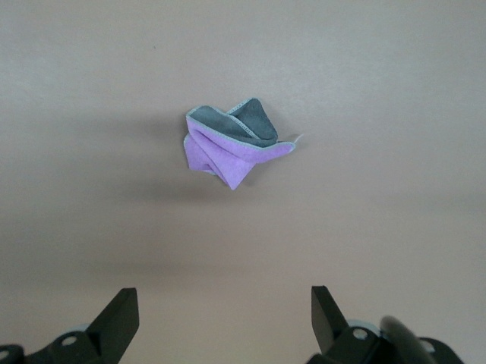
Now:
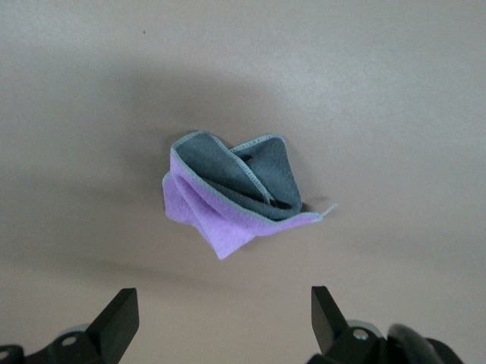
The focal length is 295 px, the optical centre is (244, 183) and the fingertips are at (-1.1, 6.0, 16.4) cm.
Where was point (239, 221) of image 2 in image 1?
[238, 151]
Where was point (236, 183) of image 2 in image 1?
[232, 131]
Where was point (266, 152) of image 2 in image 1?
[248, 108]
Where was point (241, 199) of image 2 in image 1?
[237, 137]
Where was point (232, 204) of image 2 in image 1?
[231, 140]
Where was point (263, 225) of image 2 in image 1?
[254, 152]
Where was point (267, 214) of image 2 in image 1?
[256, 143]
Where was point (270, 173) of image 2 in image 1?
[254, 120]
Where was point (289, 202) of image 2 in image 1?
[270, 137]
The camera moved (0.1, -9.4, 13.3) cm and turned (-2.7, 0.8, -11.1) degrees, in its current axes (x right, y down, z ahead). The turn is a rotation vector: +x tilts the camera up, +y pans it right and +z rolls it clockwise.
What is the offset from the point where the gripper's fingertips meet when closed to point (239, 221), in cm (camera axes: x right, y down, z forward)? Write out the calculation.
Same point in image 1: (238, 151)
Lens distortion: small
With the camera's turn undone = (238, 151) rotated by (2.7, -0.8, 11.1) degrees = (242, 136)
Disparity in y = 136 - 221 = -85 px
Pixels from centre = 136 - 183 = -47 px
Depth = (focal length * move down - pixels from centre * move ahead) / disparity = (295 * (-9.4) - (-47) * 13.3) / (-85) = (-2773 - (-625.1)) / (-85) = -2147.9 / (-85) = 25.3 cm
Right of the camera = (x - centre x) * depth / focal length = (239 - 244) * 25.3 / 295 = -0.4 cm
Down from the camera = (y - centre y) * depth / focal length = (221 - 183) * 25.3 / 295 = 3.3 cm
From the fingertips = (right, down, depth) - fingertips = (-0.4, 3.3, 25.3) - (-1.1, 6.0, 16.4) = (0.7, -2.7, 8.9) cm
If I closed now, would that point be between the fingertips? no
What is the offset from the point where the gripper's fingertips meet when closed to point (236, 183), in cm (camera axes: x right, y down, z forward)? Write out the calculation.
Same point in image 1: (232, 131)
Lens distortion: small
With the camera's turn undone = (232, 131) rotated by (2.7, -0.8, 11.1) degrees = (239, 115)
Disparity in y = 115 - 183 = -68 px
Pixels from centre = 115 - 183 = -68 px
Depth = (focal length * move down - pixels from centre * move ahead) / disparity = (295 * (-9.4) - (-68) * 13.3) / (-68) = (-2773 - (-904.4)) / (-68) = -1868.6 / (-68) = 27.5 cm
Right of the camera = (x - centre x) * depth / focal length = (236 - 244) * 27.5 / 295 = -0.7 cm
Down from the camera = (y - centre y) * depth / focal length = (183 - 183) * 27.5 / 295 = 0.0 cm
From the fingertips = (right, down, depth) - fingertips = (-0.7, 0.0, 27.5) - (-1.1, 6.0, 16.4) = (0.4, -6.0, 11.1) cm
If I closed now, would that point be between the fingertips? no
